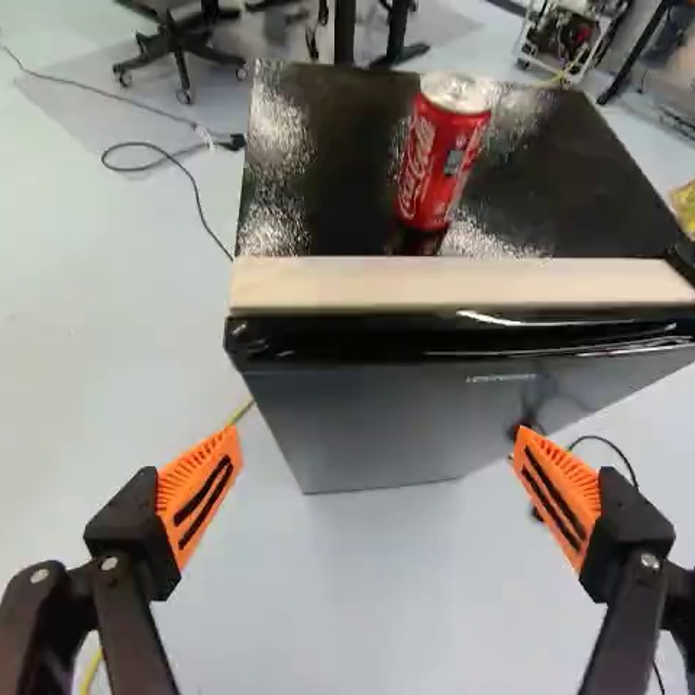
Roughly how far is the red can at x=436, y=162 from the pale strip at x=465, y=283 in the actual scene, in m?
~0.101 metres
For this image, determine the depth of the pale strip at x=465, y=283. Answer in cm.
Estimated at 31.5 centimetres.
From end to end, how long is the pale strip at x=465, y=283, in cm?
around 43.3 centimetres
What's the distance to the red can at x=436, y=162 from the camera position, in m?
It's 0.278 metres away.
